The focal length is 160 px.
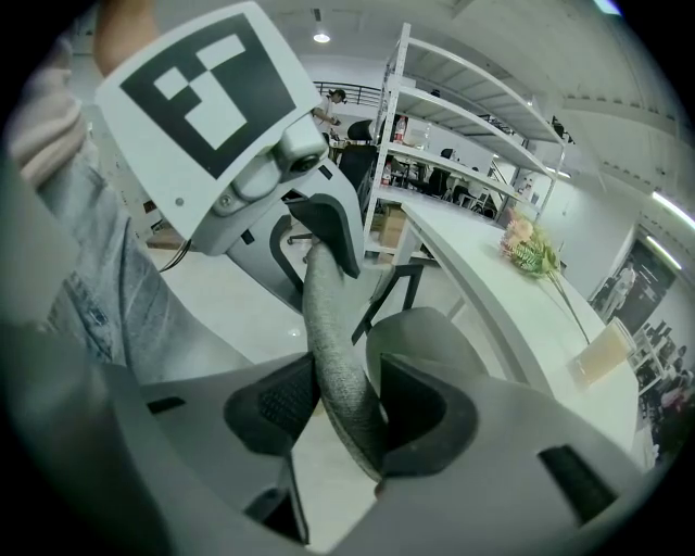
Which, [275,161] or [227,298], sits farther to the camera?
[227,298]

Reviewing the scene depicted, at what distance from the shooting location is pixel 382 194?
3.882 feet

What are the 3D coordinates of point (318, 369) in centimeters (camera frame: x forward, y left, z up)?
(9.9, 2.0, -6.5)

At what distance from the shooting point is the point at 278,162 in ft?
0.261

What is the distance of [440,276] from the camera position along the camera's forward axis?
5.129 feet

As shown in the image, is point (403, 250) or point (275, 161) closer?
point (275, 161)

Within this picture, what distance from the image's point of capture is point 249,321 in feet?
3.004

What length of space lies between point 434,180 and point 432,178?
54 mm

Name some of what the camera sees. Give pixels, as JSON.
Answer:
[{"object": "seat", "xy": [420, 331]}]

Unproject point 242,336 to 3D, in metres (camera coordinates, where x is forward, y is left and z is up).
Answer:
(0.837, 0.635, -0.378)

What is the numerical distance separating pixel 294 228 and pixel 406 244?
63.45 inches

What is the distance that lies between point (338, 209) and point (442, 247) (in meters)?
0.273

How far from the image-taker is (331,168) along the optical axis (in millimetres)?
115

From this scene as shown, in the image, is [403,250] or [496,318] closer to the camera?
[496,318]

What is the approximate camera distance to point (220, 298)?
1.005 meters

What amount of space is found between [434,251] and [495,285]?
19.7cm

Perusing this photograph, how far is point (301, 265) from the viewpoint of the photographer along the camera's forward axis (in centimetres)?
140.6

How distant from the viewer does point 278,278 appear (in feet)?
0.381
